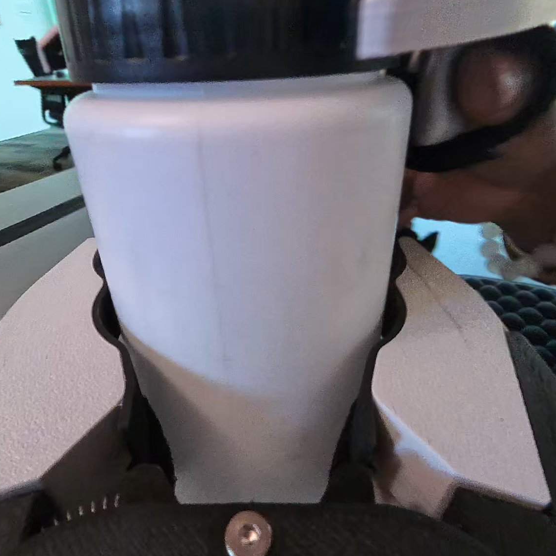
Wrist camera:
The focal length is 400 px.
Give me the depth of the spot at (526, 356).
84 mm.
Give me the depth of the spot at (277, 100).
57 mm.
Give me the depth of the spot at (6, 460).
60 mm.
Give me the depth of the spot at (25, 136).
4552 mm.
